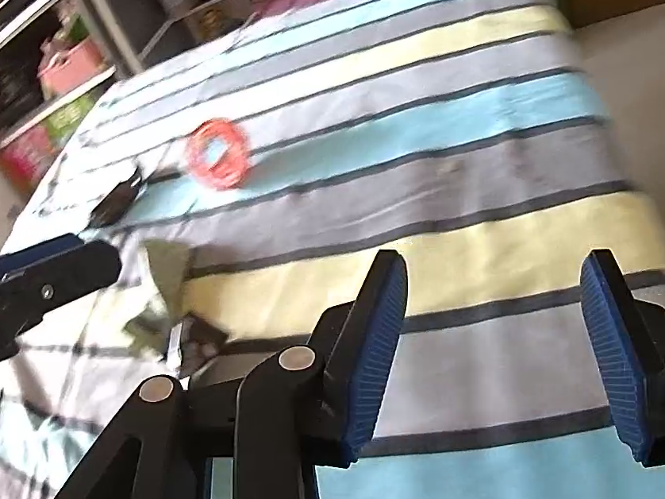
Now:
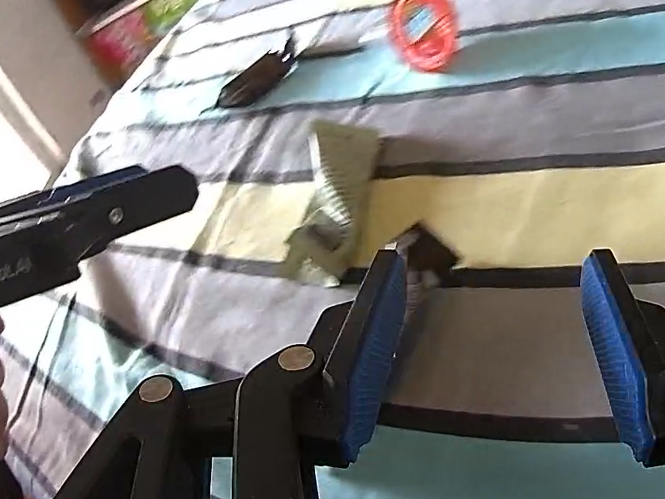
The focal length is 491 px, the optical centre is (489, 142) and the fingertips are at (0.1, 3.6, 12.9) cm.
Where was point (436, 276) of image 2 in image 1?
[214, 348]
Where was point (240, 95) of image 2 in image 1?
[105, 217]
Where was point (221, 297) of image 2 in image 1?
[96, 375]
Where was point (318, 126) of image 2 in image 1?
[147, 243]
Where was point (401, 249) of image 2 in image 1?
[187, 330]
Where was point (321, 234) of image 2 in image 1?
[146, 324]
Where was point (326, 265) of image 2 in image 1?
[154, 346]
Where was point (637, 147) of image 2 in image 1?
[356, 237]
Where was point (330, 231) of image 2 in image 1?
[151, 321]
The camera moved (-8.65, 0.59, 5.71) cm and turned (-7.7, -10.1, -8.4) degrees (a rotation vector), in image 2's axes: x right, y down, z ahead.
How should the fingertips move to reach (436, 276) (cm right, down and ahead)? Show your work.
Match in image 1: (214, 348)
Lens distortion: too large to triangulate
Estimated depth ≈ 16.3 cm
Right of the camera ≈ -1.8 cm
Down from the camera ≈ 4.6 cm
From the fingertips = (right, down, depth) - fingertips = (-1.8, 4.6, 16.3) - (0.1, 3.6, 12.9) = (-1.9, 1.0, 3.4) cm
Would the fingertips close on that exact spot? no
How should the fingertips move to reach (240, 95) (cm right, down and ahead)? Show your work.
Match in image 1: (105, 217)
Lens distortion: too large to triangulate
Estimated depth ≈ 28.2 cm
Right of the camera ≈ -15.8 cm
Down from the camera ≈ -3.0 cm
From the fingertips = (right, down, depth) - fingertips = (-15.8, -3.0, 28.2) - (0.1, 3.6, 12.9) = (-15.9, -6.6, 15.3) cm
Would the fingertips close on that exact spot? no
